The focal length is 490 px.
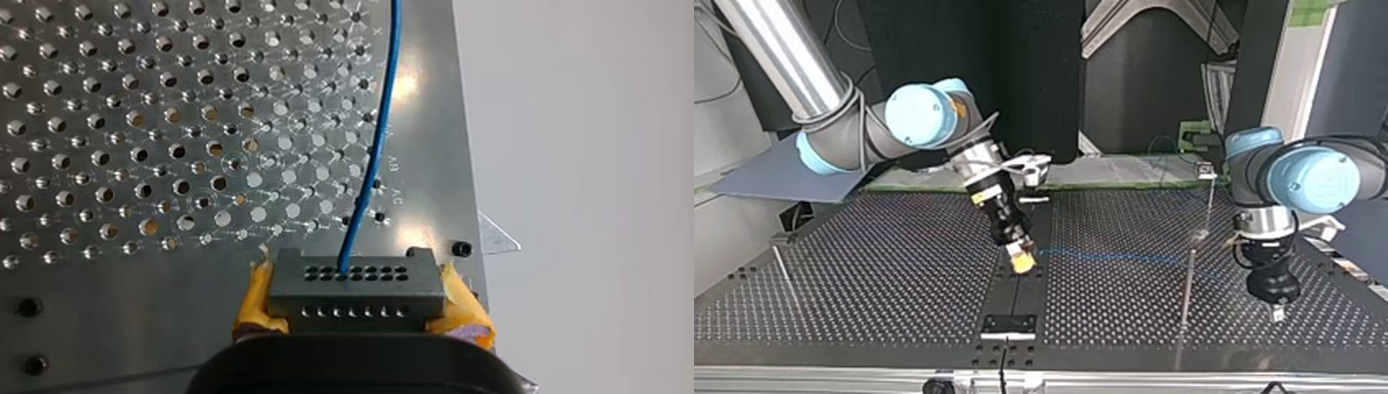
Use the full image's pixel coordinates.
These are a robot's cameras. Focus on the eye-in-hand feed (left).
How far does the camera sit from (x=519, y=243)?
331mm

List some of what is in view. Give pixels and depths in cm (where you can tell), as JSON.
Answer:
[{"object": "perforated tabletop", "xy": [123, 123], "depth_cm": 27.1}, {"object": "blue cable", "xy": [377, 140]}, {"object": "dark connector", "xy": [356, 278]}]

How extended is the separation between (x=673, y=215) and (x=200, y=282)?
32.8 centimetres

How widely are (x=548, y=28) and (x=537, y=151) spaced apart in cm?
8.3

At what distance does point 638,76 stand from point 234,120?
279 mm

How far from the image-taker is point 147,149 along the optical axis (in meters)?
0.27

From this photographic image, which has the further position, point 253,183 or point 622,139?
point 622,139

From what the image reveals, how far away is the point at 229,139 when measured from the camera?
280 millimetres

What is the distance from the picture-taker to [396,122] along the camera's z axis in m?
0.30

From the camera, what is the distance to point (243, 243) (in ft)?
0.92

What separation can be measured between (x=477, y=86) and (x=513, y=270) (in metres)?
0.12

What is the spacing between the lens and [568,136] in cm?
33.8

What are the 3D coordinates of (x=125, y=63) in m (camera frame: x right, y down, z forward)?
(-0.123, -0.081, 0.273)

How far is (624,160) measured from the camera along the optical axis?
13.64 inches

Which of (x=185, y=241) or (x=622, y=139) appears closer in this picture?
(x=185, y=241)

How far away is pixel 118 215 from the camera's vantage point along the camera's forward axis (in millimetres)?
269

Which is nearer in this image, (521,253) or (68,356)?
(68,356)

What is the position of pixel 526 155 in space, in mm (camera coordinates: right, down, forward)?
(119, -37, 332)
